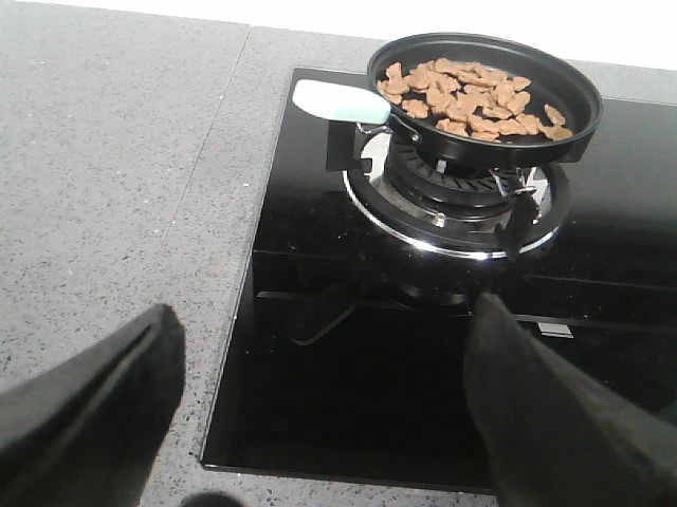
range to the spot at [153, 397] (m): 0.093
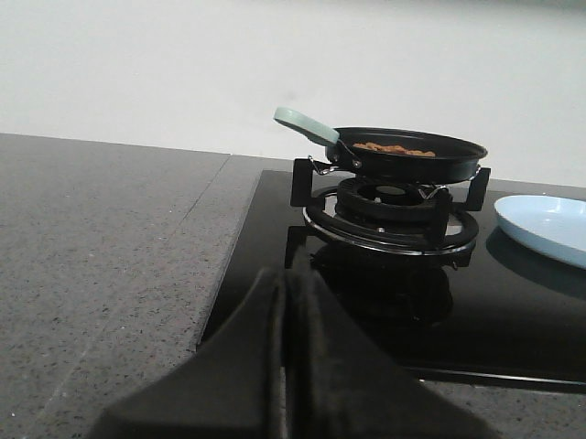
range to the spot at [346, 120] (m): 0.724
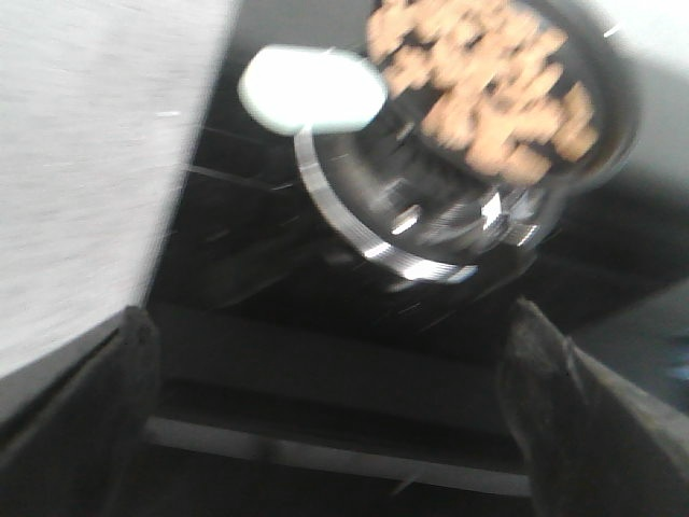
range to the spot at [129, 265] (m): 0.266
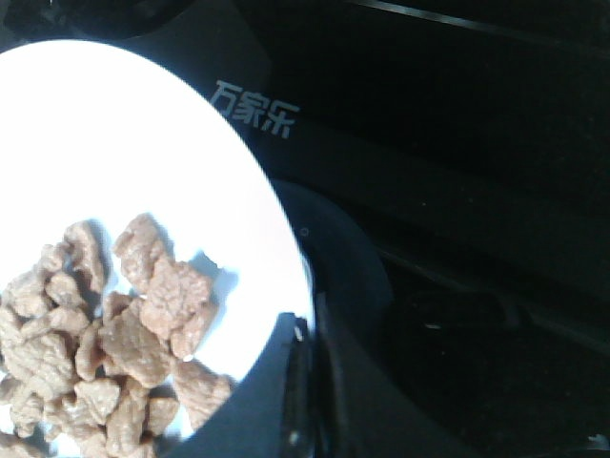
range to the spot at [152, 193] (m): 0.142
